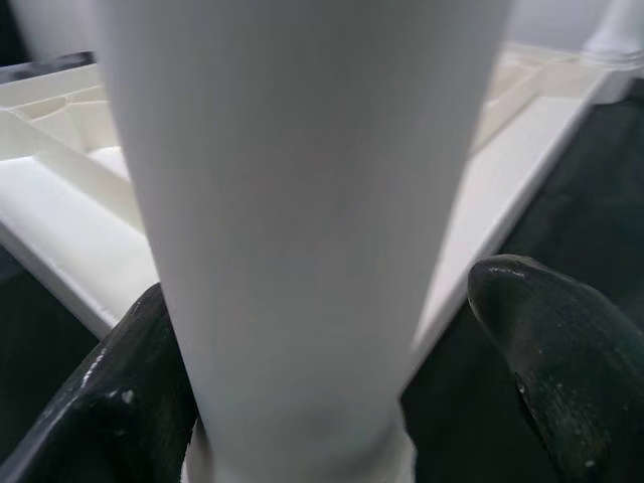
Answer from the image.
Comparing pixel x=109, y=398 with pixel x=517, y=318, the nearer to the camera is pixel x=109, y=398.
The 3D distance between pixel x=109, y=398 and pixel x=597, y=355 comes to 71 millimeters.
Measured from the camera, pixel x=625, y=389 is 57 millimeters away.
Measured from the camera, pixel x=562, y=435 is 64 millimeters away.
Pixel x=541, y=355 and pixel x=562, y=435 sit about 12 millimeters from each other.
